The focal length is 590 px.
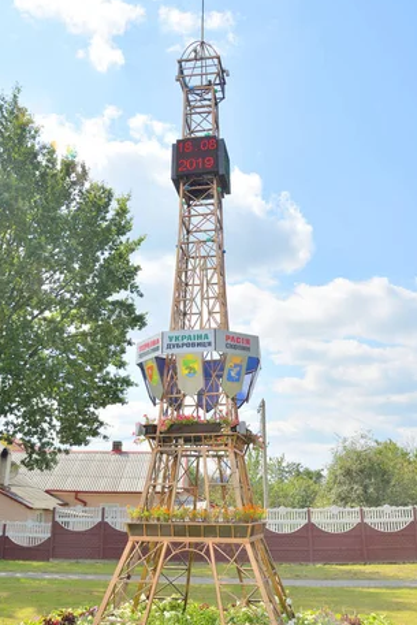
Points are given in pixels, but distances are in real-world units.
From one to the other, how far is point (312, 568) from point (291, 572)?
174cm

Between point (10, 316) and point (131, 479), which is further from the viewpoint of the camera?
point (131, 479)

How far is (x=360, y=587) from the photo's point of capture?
1957 centimetres

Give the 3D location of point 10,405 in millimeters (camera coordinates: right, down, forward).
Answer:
(-8244, 3860, 24678)

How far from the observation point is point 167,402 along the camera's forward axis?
478 inches

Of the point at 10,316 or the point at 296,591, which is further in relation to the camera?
the point at 10,316

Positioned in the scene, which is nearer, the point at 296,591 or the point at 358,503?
the point at 296,591

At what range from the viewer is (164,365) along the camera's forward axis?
12.2 m

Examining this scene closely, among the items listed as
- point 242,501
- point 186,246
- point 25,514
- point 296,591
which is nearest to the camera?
point 242,501

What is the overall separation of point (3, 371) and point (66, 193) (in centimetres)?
793

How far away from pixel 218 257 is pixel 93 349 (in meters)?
13.0

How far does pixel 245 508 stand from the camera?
33.9ft

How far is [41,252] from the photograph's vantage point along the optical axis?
2320 centimetres

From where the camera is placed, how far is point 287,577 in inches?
860

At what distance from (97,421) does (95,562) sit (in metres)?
6.12

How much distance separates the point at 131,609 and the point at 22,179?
17790mm

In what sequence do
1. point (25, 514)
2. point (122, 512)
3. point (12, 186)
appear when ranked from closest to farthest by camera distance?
point (12, 186) → point (122, 512) → point (25, 514)

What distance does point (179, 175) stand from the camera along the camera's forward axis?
1435 centimetres

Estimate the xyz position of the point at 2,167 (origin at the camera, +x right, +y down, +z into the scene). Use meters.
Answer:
(-8.40, -5.90, 24.02)

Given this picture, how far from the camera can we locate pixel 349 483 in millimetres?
36732

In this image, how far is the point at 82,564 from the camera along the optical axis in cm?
2570

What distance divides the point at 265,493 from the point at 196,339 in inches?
634

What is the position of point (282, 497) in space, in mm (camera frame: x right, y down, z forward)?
(6376, 15947, 51513)
